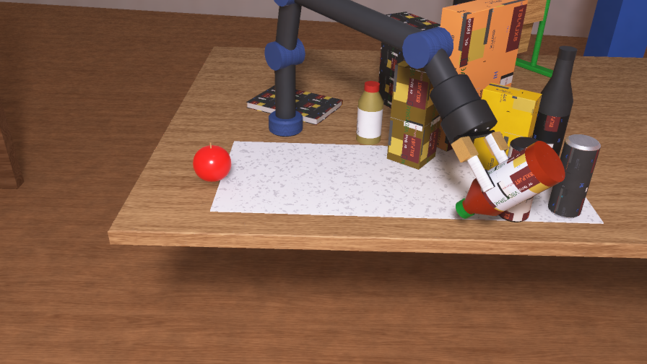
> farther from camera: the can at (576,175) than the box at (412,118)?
No.
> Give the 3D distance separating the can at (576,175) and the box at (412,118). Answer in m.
About 0.295 m.
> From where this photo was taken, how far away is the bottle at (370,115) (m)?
About 1.145 m.
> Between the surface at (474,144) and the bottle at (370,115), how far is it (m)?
About 0.211 m.
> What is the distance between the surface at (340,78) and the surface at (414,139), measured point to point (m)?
About 0.494 m.
